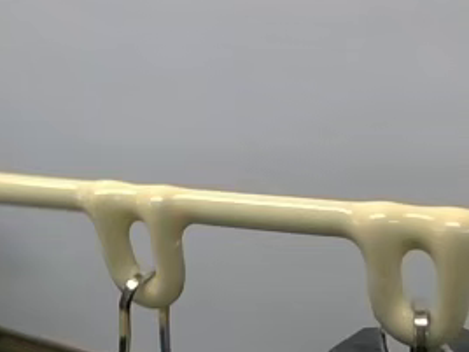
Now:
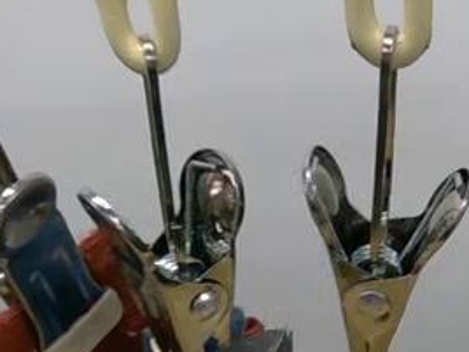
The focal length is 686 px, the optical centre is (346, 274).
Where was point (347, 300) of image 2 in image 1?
moved
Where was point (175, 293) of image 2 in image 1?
moved
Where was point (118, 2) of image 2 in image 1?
moved
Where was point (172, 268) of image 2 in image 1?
moved
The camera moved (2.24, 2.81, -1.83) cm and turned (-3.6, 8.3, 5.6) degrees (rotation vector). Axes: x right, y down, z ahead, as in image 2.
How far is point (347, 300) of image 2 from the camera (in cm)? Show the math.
Match in image 1: it moved, so can't triangulate
Depth ≈ 14.6 cm
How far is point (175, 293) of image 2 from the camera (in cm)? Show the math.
Match in image 1: it moved, so can't triangulate
Depth ≈ 14.4 cm
